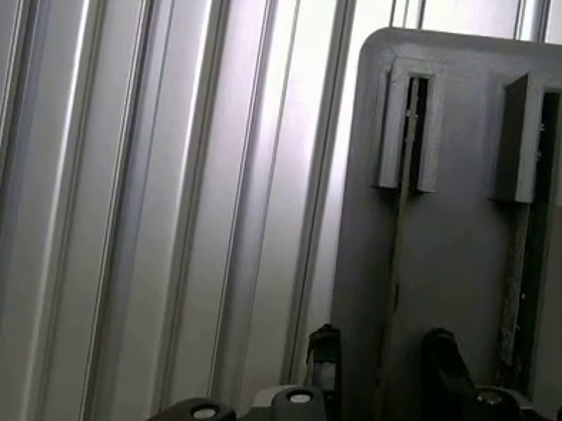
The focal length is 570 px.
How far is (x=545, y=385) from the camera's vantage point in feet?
0.541

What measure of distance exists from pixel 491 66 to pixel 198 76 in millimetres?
92

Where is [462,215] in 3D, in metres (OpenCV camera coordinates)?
(0.055, 0.002, 0.166)

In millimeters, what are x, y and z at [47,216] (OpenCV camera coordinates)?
(-75, 2, 190)

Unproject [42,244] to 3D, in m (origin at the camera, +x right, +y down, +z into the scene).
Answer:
(-0.077, 0.011, 0.190)

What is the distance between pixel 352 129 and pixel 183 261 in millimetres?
69

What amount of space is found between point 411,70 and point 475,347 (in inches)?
3.33

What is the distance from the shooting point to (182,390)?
187 millimetres

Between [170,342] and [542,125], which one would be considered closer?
[542,125]

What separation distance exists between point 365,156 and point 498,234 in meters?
0.047

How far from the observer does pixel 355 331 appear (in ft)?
0.565

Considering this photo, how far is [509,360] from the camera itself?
15.8cm

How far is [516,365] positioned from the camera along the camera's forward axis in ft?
0.504

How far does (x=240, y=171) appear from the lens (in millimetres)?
183

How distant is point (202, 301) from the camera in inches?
7.29

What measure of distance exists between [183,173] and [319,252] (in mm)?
50

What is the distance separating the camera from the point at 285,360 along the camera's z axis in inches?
7.17

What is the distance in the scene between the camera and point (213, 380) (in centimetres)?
18.6

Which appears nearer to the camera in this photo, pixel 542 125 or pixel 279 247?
pixel 542 125

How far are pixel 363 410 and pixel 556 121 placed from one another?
10.1 cm

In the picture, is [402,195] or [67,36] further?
[67,36]
